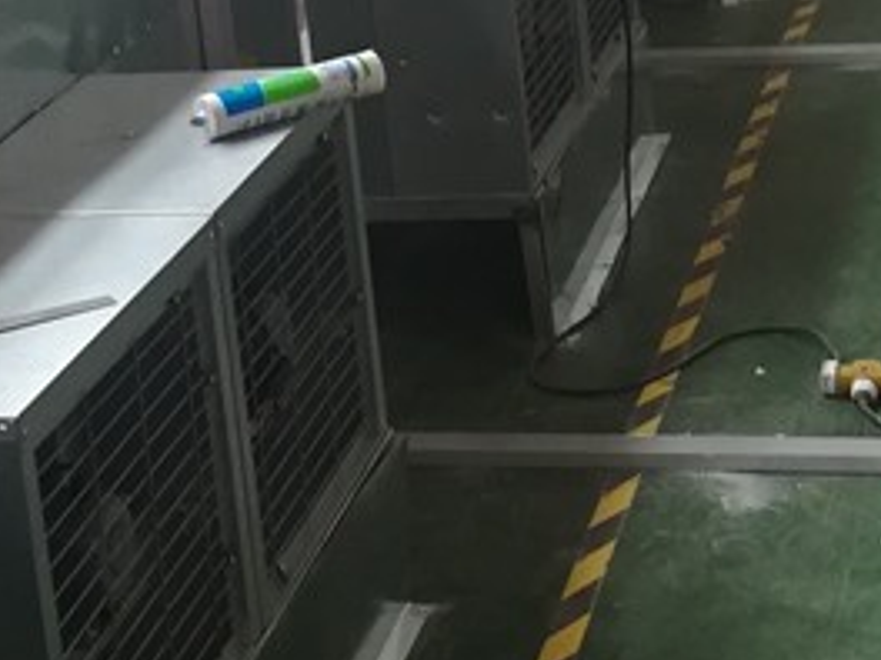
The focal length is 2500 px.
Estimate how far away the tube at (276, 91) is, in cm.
303.8
